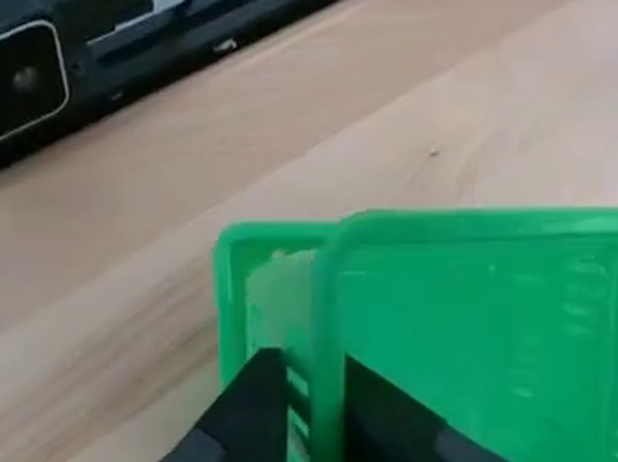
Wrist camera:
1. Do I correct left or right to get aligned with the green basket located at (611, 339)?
right
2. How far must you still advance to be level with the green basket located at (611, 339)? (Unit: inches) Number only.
1.9
